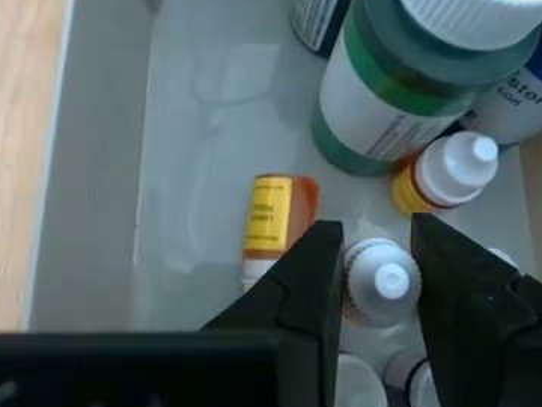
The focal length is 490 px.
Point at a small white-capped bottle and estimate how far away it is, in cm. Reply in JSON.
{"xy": [441, 181], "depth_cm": 12.3}
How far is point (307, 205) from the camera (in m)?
0.14
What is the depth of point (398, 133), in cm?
11.4
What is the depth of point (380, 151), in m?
0.13
